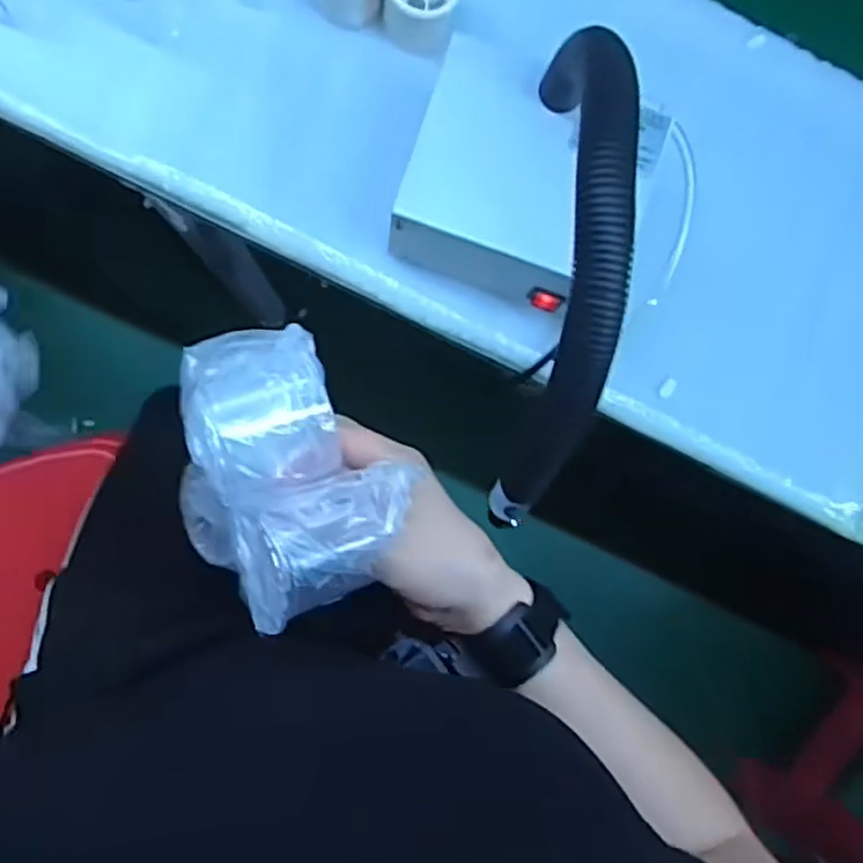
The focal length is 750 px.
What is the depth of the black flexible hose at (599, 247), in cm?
39.7
